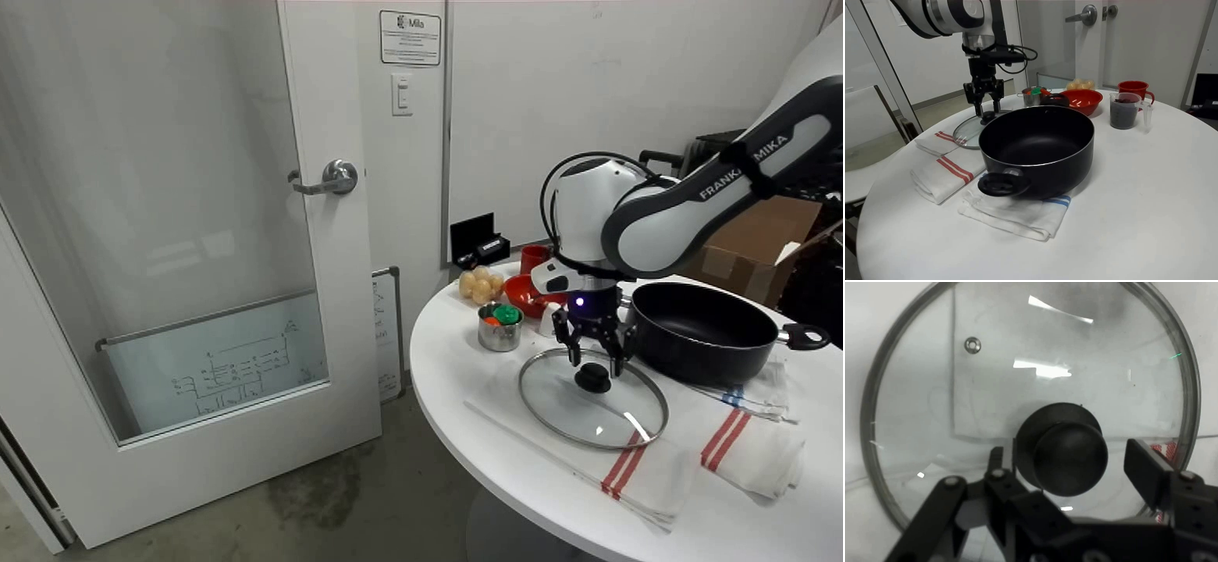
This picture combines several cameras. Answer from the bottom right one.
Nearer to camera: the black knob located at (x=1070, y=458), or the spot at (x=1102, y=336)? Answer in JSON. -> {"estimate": "black knob located at (x=1070, y=458)"}
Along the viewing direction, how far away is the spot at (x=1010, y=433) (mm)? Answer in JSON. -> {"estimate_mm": 218}
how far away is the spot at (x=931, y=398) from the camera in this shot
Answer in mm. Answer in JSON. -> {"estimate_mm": 200}
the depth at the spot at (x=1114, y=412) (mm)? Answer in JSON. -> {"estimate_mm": 233}
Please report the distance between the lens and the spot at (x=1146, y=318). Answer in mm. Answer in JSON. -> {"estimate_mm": 222}
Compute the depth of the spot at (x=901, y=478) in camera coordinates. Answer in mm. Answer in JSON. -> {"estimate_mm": 207}
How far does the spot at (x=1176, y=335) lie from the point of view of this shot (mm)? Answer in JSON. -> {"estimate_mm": 230}
